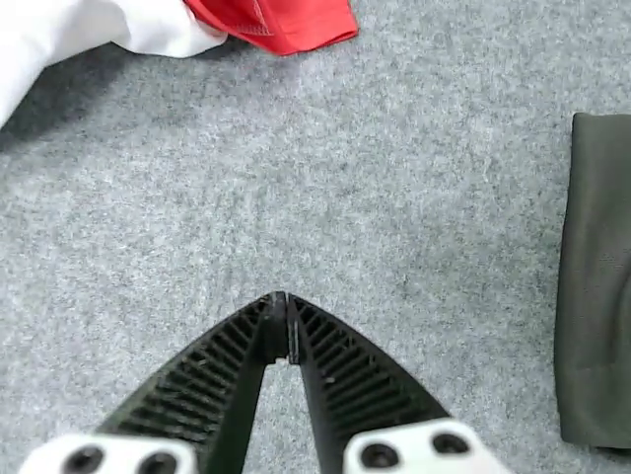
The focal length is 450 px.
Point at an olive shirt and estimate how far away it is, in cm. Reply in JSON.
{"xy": [596, 297], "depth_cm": 21.7}
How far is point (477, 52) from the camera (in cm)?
23.8
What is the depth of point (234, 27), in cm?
22.1
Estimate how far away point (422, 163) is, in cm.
23.4
